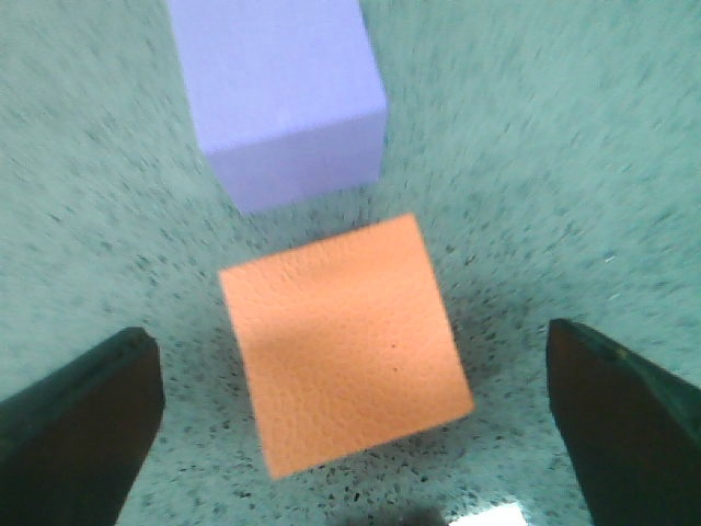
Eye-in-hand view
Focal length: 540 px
How far off is the spot at pixel 130,168 from the spot at pixel 406,61? (in mm) No need to be exact.

about 134 millimetres

Depth reading at the spot at pixel 537,347? (in mm) No need to be exact.

about 215 millimetres

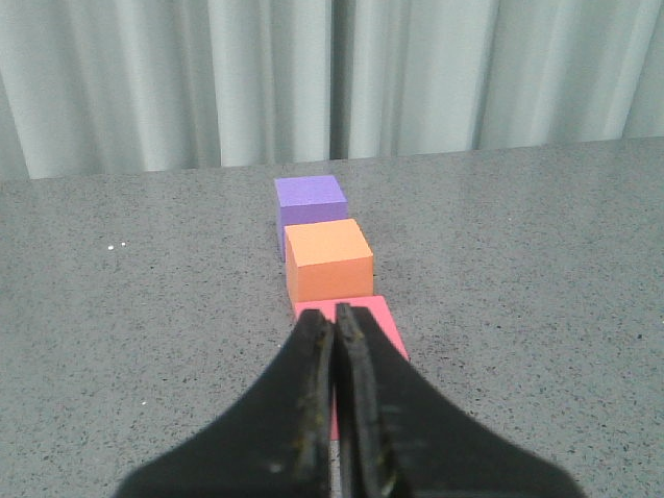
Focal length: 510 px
How far off is the spot at pixel 115,376 from the spot at pixel 637,45? (in mm) No need to be exact.

about 775 millimetres

Depth reading at the spot at pixel 251,153? (in mm) No need to be exact.

about 689 millimetres

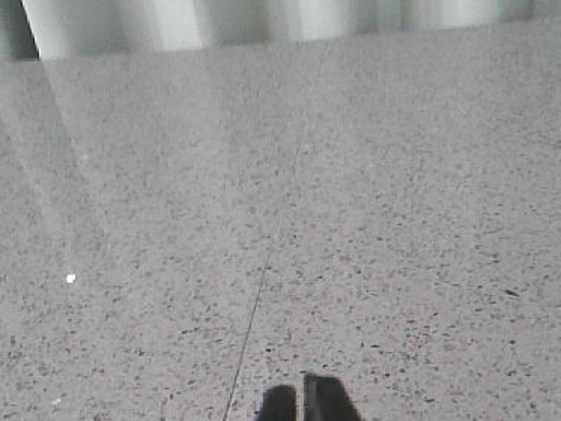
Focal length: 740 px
How far off is the spot at pixel 331,193 from the spot at pixel 301,205? (in mm) No need to be exact.

about 21 millimetres

Depth reading at the spot at pixel 474,99? (in mm) No need to be exact.

about 524 millimetres

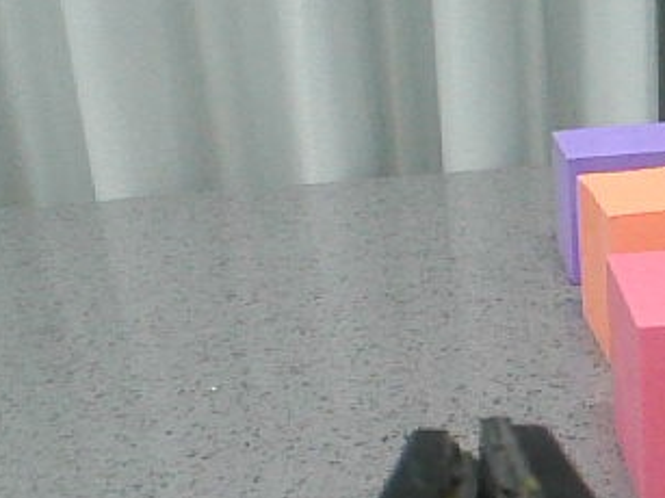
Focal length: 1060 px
How far off is the spot at pixel 425,460 from the spot at pixel 141,193? (in mm) No need to be exact.

about 651 millimetres

Depth reading at the spot at pixel 11,481? (in mm) No need to be exact.

about 370 millimetres

